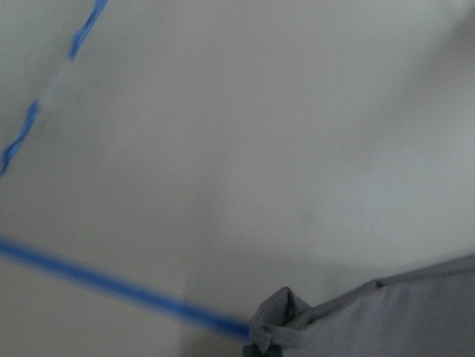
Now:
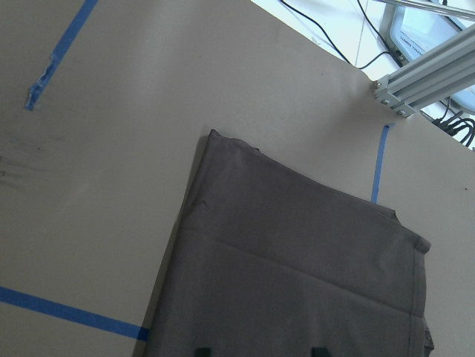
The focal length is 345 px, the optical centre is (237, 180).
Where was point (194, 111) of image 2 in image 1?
[231, 95]
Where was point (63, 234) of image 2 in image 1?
[72, 248]
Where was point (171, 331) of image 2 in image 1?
out of view
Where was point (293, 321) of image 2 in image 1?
out of view
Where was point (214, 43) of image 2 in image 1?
[254, 19]
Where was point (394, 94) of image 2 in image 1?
out of view
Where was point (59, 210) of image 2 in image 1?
[68, 220]
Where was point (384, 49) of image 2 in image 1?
out of view
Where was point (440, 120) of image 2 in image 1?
out of view
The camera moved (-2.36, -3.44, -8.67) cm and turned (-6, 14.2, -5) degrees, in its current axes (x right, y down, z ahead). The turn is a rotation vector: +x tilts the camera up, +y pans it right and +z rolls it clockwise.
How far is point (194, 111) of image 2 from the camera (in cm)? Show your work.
Match in image 1: (231, 95)
Lens distortion: small
Without the rotation = (231, 95) rotated by (6, -14.2, 5) degrees = (151, 48)
Parallax in y = 48 - 111 = -63 px
Pixels from centre = 48 - 180 = -132 px
Depth = (focal length * move down - pixels from centre * move ahead) / parallax = (345 * (-3.44) - (-132) * (-8.67)) / (-63) = (-1186.8 - 1144.44) / (-63) = -2331.24 / (-63) = 37.0 cm
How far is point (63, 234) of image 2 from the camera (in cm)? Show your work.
Match in image 1: (72, 248)
Lens distortion: small
Without the rotation = (72, 248) rotated by (6, -14.2, 5) degrees = (-51, 198)
Parallax in x = -51 - 63 = -114 px
Pixels from centre = -51 - 237 = -288 px
Depth = (focal length * move right - pixels from centre * move ahead) / parallax = (345 * (-2.36) - (-288) * (-8.67)) / (-114) = (-814.2 - 2496.96) / (-114) = -3311.16 / (-114) = 29.0 cm
